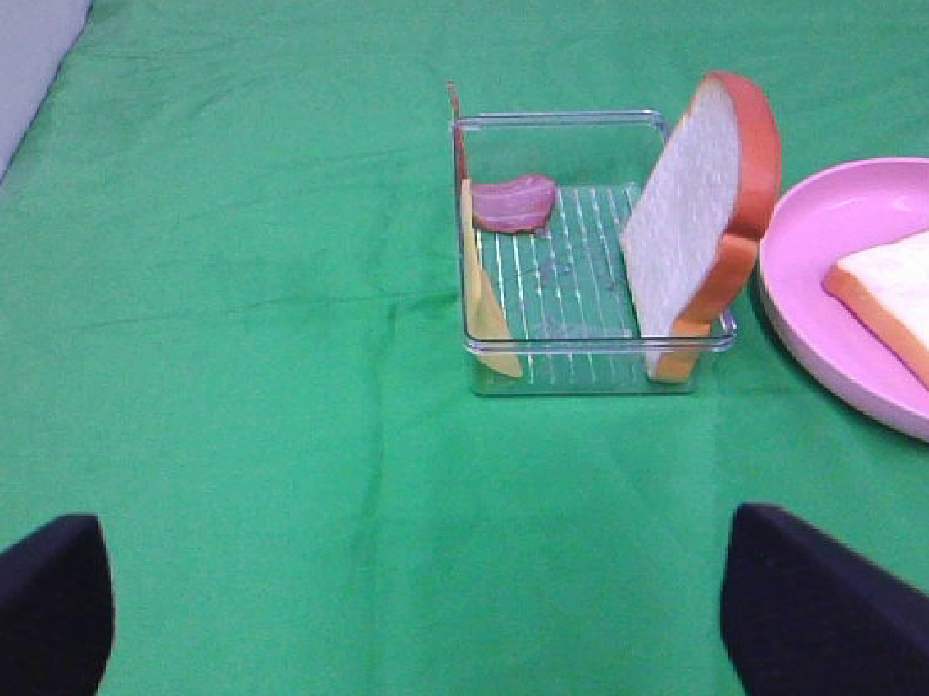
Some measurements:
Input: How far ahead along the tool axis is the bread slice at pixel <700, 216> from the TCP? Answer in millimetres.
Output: 291
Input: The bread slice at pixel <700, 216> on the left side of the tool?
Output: no
